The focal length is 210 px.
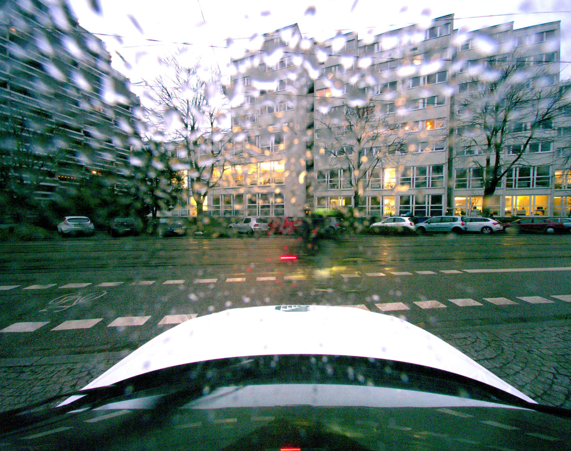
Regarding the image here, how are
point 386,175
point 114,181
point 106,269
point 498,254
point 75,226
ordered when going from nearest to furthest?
1. point 106,269
2. point 498,254
3. point 75,226
4. point 386,175
5. point 114,181

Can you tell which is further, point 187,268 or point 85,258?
point 85,258

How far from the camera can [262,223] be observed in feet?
54.5

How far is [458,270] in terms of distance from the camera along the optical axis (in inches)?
226

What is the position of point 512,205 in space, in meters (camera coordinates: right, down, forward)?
(30.04, -2.55, 28.83)

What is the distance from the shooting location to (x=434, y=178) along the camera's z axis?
30858 mm

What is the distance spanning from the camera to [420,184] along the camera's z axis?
103 ft

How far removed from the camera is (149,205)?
20.4 metres

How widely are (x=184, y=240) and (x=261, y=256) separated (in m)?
7.86

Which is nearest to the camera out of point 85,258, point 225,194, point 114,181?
point 85,258

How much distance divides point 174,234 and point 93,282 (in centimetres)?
1075

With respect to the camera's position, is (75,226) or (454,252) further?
(75,226)

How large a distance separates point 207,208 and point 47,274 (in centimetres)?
2415

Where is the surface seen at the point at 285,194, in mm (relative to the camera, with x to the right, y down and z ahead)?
(-452, -3443, 24829)

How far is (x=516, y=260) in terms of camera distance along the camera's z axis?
6.99 metres

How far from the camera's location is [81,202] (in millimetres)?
22403

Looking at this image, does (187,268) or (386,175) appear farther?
(386,175)

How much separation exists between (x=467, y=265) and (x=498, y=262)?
1.18 m

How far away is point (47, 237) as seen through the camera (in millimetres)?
14179

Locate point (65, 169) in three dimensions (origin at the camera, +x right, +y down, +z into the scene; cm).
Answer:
(-1841, -448, 1753)

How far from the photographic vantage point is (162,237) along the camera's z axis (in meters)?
14.7

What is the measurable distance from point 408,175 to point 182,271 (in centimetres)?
3445

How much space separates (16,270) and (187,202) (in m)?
25.7
